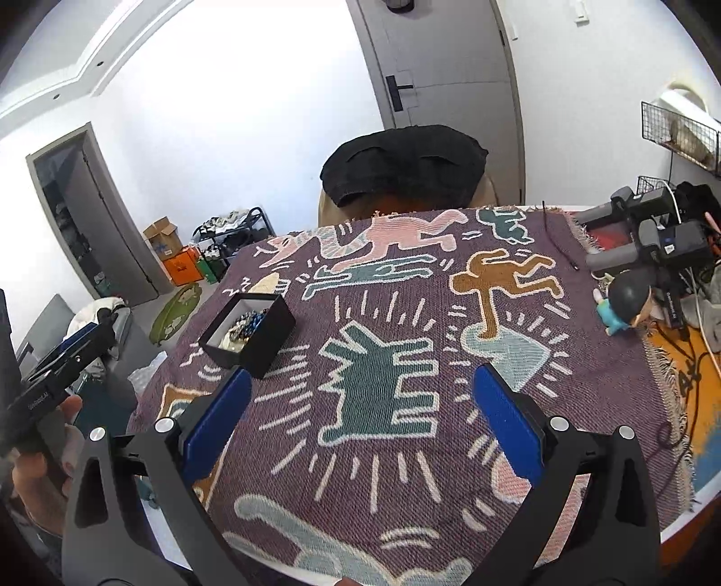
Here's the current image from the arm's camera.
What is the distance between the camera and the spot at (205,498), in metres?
0.22 metres.
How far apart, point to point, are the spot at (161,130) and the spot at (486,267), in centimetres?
249 centimetres.
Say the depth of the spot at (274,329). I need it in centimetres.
38 centimetres.
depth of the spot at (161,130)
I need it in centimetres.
155 centimetres.
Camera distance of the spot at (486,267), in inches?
16 inches.
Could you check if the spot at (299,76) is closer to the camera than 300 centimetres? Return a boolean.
True
